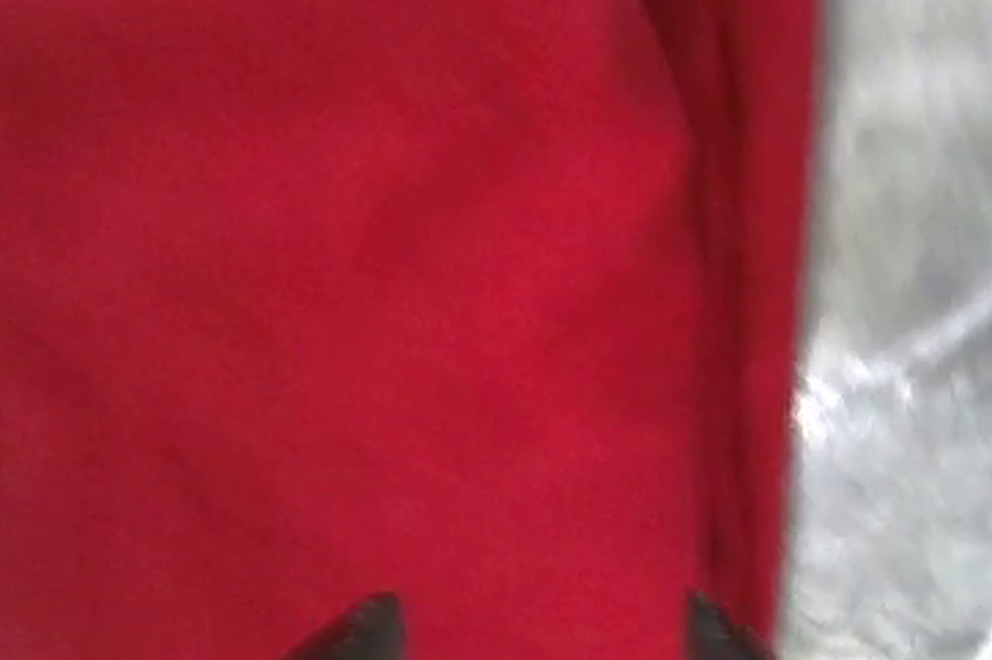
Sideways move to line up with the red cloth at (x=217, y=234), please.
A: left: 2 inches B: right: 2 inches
A
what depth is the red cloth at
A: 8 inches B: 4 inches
A
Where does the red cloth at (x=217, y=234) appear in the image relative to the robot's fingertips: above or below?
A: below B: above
B
